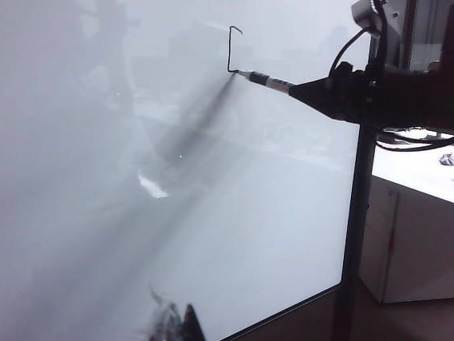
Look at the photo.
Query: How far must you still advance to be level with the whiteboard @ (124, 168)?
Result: Around 32.9 centimetres to go.
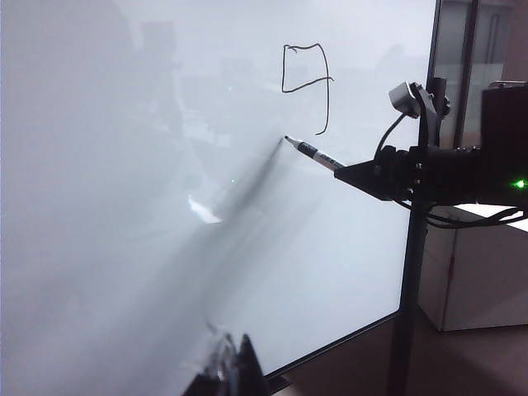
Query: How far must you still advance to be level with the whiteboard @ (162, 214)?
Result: Around 31.4 centimetres to go.
